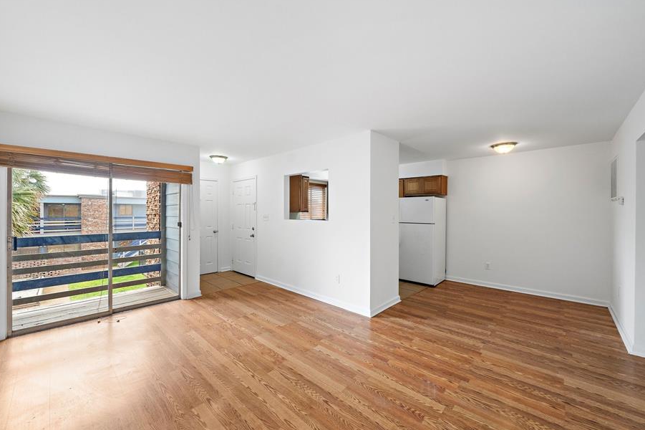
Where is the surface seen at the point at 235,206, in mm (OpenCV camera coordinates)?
(-2007, -218, 6408)

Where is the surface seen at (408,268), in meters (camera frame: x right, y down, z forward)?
(1.73, 1.07, 5.83)

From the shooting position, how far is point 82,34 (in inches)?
66.5

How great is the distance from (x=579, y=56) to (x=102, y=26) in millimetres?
3137

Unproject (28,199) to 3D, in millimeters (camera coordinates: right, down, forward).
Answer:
(-3510, -189, 3273)

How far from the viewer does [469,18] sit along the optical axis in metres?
1.58

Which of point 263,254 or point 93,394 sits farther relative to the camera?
point 263,254

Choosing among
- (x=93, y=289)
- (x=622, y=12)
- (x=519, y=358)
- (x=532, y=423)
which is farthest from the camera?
(x=93, y=289)

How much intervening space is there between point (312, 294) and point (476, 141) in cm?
353

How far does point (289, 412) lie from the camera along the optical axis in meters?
2.07

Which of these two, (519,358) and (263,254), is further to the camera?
(263,254)

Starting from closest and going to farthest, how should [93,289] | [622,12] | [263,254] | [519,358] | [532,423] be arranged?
[622,12] < [532,423] < [519,358] < [93,289] < [263,254]

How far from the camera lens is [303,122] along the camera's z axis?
11.3ft

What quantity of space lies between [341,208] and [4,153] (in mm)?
4003

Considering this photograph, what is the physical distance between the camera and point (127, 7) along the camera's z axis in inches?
57.3

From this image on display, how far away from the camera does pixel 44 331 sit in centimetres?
331

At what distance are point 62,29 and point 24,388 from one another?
2.71m

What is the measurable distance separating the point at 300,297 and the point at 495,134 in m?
3.79

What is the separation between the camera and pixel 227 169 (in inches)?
258

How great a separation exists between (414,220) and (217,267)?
4438 mm

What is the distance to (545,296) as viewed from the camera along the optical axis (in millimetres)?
4918

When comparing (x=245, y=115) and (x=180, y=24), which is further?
(x=245, y=115)

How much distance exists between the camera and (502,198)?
531 cm
